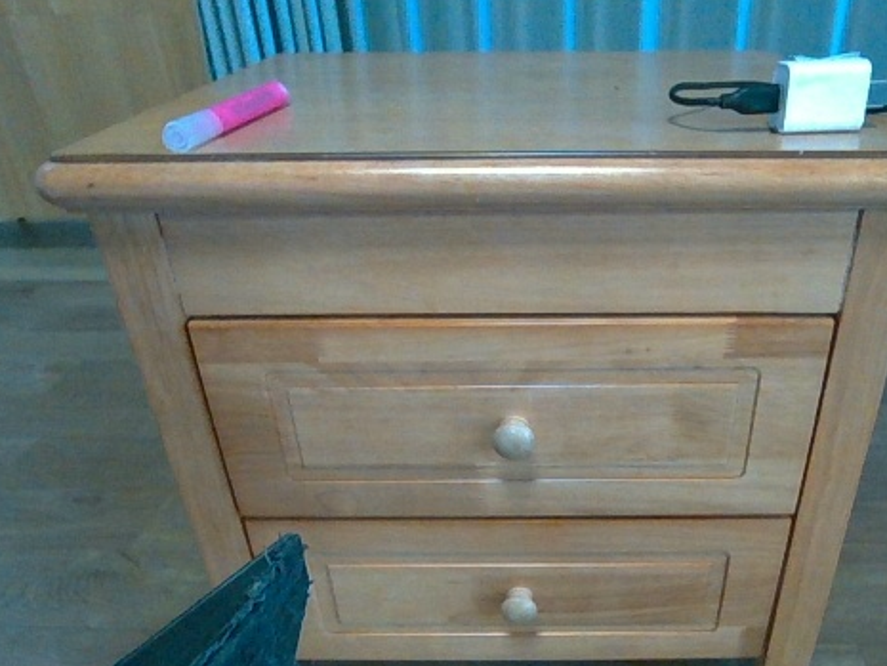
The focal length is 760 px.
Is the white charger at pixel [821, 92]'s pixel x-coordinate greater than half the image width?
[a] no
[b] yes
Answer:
b
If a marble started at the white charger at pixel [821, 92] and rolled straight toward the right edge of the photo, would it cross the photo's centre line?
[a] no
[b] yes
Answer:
a
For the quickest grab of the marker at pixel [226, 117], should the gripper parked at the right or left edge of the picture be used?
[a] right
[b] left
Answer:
b
